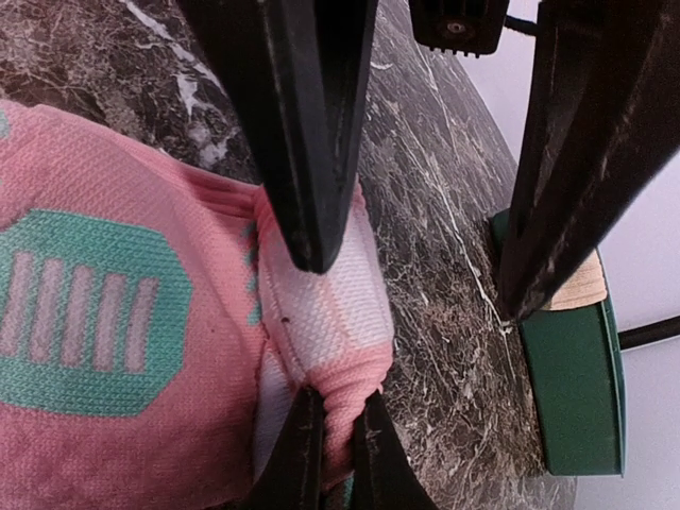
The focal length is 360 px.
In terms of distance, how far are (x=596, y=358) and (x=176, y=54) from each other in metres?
0.356

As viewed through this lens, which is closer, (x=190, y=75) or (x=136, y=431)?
(x=136, y=431)

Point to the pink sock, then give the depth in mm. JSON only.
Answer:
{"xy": [213, 425], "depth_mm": 89}

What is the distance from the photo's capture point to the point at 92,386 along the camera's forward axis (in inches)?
2.71

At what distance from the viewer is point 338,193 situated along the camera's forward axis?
68mm

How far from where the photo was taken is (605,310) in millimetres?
238

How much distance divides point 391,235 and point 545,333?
19.8 centimetres

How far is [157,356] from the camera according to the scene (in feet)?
0.272

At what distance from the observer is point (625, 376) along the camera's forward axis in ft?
1.829

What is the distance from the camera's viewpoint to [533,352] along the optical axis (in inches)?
11.37

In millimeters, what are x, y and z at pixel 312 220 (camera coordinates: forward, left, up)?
(63, 3, 6)

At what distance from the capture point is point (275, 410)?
9.3cm

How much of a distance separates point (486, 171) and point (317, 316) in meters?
0.348

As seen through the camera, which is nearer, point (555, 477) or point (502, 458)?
point (502, 458)

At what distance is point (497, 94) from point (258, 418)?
59.5 centimetres

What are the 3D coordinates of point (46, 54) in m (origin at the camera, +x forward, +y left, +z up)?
(0.083, 0.095, 0.067)

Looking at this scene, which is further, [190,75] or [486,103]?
[486,103]

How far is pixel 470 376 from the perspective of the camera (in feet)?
0.693
